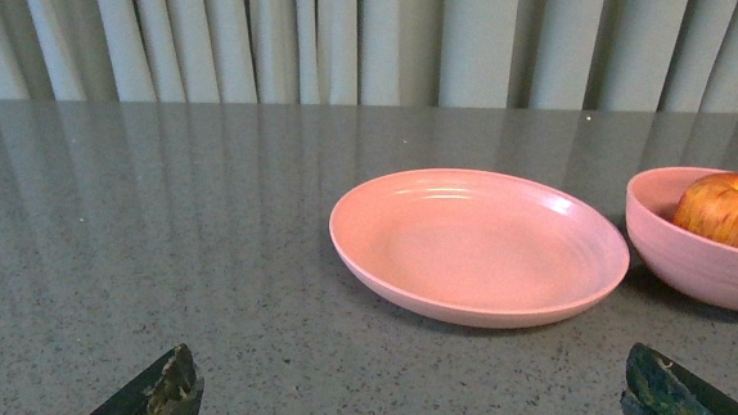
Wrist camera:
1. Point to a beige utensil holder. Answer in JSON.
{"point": null}
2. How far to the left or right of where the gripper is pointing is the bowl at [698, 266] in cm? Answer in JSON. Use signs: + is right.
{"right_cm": 18}
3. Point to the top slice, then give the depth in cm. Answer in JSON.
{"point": null, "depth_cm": null}
